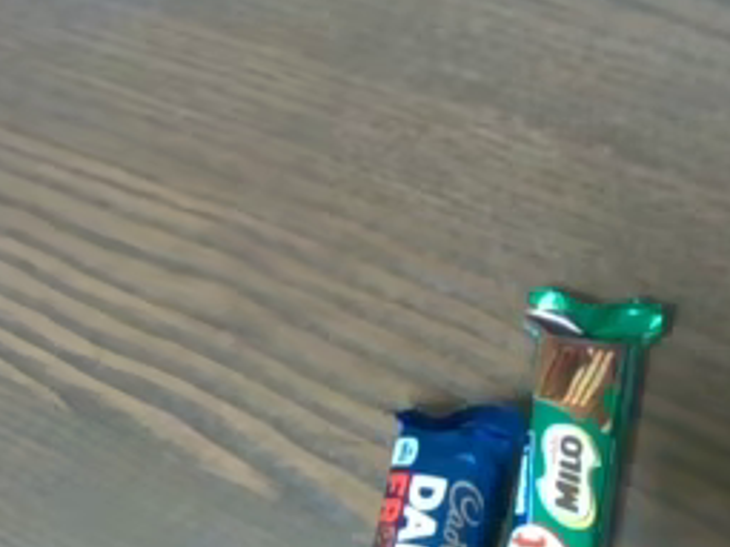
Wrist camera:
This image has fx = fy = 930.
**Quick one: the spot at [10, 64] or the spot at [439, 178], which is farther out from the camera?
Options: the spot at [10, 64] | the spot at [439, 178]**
the spot at [10, 64]

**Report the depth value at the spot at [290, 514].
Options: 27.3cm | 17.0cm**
27.3cm

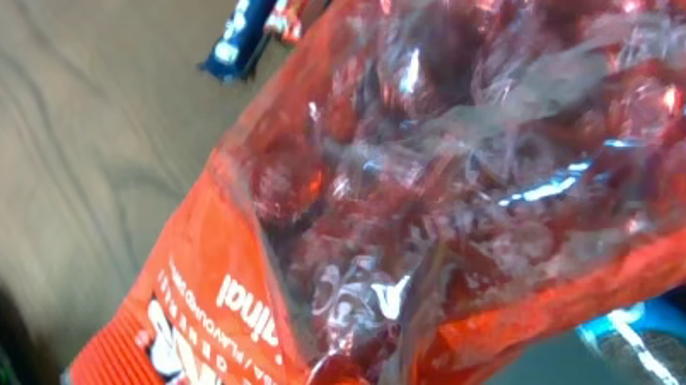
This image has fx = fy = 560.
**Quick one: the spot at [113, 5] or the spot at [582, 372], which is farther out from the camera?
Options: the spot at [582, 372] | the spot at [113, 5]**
the spot at [113, 5]

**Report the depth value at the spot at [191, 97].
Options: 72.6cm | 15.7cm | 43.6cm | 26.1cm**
43.6cm

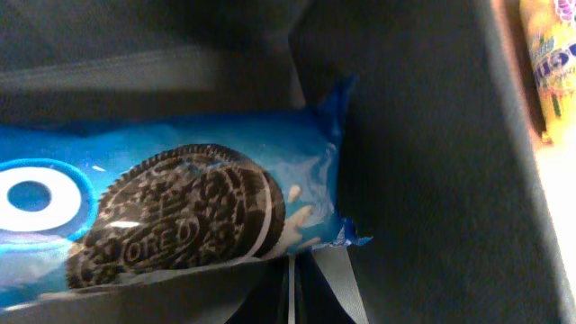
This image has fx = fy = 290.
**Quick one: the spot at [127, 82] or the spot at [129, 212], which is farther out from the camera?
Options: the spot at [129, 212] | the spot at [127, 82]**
the spot at [127, 82]

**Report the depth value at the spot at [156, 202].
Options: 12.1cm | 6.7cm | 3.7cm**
6.7cm

